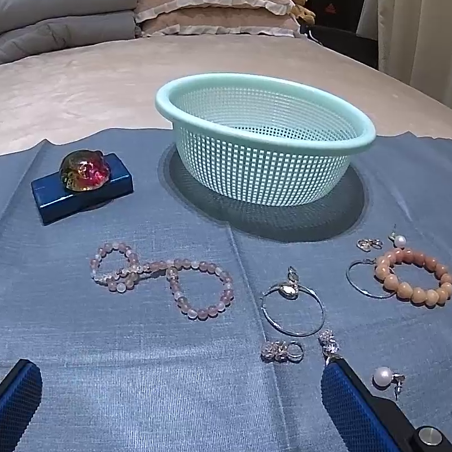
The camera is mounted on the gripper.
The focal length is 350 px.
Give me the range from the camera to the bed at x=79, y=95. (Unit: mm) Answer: ~559 mm
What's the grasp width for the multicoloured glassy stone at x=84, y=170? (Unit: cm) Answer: ~4.4 cm
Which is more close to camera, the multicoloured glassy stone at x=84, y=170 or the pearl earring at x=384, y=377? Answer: the pearl earring
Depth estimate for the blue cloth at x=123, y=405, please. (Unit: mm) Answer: ~177 mm
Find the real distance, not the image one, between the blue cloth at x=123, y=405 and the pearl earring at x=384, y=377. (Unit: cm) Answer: ~15.1 cm
